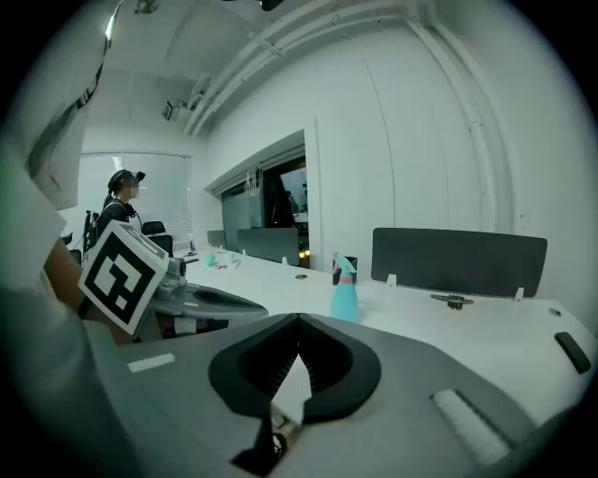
With point (342, 296) as zero, what's the depth of point (245, 170)?
I'd say 1.2 metres.
With point (176, 247) as zero, what's the depth of point (223, 210)?
I'd say 0.6 metres.
With point (380, 229) as zero, what's the depth of point (212, 231)?
I'd say 1.3 metres.
What's the straight distance from point (342, 296) over to point (359, 273)?
It's about 0.6 metres.
How far off is point (359, 273) from whoever took this picture?
Close to 0.8 metres.
How far apart are point (223, 210) and point (380, 229) in real space, point to point?
approx 2.7 metres
